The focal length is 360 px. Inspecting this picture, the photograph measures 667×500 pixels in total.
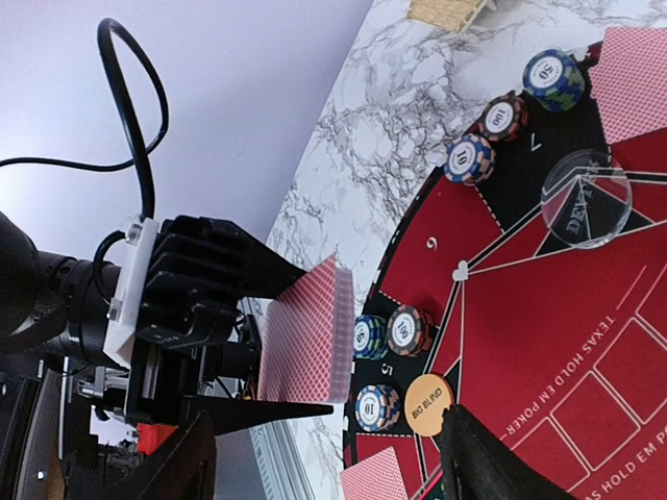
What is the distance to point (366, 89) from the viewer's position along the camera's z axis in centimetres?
47.2

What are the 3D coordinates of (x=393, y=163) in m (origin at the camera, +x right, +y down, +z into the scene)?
(0.073, -0.090, 0.374)

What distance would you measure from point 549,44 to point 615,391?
25.1 cm

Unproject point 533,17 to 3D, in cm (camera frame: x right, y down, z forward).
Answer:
(18.0, -19.9, 23.1)

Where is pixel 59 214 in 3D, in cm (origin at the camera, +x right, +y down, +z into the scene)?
(-52.1, -6.5, 57.3)

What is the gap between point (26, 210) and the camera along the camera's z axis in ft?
1.783

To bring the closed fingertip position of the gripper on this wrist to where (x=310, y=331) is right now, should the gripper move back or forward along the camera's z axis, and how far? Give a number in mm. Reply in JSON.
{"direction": "forward", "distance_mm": 66}

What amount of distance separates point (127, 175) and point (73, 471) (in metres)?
3.293

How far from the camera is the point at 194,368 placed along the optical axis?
0.522ft

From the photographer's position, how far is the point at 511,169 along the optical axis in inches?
9.22

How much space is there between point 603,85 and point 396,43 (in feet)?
1.054

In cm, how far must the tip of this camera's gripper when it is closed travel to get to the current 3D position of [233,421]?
7.3

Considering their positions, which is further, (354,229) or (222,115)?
(222,115)

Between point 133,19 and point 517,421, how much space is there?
0.707 metres

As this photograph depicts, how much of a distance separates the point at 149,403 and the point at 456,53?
387 mm

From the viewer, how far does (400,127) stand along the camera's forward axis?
14.85 inches

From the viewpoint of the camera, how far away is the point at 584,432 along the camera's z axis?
0.465ft

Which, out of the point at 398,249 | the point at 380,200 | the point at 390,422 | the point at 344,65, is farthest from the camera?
the point at 344,65

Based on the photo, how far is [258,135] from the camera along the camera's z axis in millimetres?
628

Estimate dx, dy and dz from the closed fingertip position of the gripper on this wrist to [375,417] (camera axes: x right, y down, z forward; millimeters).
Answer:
(40, 87, 176)

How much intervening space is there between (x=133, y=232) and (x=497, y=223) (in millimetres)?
227

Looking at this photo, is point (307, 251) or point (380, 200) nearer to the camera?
point (380, 200)

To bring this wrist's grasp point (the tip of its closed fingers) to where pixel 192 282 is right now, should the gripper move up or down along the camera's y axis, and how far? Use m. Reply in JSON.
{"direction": "up", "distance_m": 0.043}

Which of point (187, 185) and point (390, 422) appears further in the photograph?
point (187, 185)

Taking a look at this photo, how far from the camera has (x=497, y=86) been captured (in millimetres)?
261

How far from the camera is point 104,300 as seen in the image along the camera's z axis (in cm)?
14.8

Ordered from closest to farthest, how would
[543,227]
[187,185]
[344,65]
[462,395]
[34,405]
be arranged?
[543,227] → [462,395] → [344,65] → [187,185] → [34,405]
